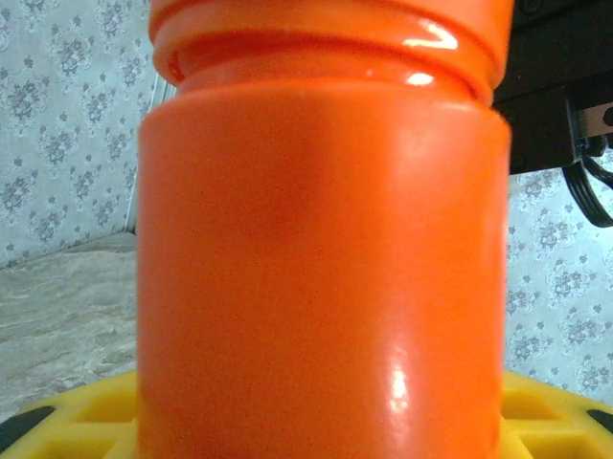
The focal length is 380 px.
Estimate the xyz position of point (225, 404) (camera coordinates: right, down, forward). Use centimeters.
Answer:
(-1.1, 2.2, 4.6)

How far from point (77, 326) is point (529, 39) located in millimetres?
535

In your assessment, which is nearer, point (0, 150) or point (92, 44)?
point (0, 150)

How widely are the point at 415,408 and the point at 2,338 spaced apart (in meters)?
0.52

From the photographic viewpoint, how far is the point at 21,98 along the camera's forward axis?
0.47 m

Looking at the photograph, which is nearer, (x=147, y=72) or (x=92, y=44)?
(x=92, y=44)

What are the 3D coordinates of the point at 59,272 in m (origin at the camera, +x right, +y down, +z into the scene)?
(-0.372, 0.062, 0.550)

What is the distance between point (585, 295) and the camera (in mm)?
601

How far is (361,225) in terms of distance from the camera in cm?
4.3

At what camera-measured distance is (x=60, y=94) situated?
0.52 metres

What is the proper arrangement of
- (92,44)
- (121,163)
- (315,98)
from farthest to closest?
(121,163)
(92,44)
(315,98)

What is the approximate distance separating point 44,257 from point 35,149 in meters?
0.17

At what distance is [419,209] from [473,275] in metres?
0.01

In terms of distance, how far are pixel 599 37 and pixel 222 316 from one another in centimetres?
12.5

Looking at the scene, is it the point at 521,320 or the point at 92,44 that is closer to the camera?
the point at 92,44

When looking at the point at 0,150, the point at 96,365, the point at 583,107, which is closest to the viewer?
the point at 583,107

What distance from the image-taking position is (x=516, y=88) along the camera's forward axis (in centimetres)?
12.0

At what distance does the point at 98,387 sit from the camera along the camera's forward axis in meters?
0.07

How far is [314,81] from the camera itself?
4.4 cm

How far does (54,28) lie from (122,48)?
11.5 centimetres

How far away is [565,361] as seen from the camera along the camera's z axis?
0.63 meters

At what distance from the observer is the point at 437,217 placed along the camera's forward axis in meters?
0.05

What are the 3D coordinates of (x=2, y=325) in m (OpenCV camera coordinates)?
(-0.355, 0.110, 0.428)
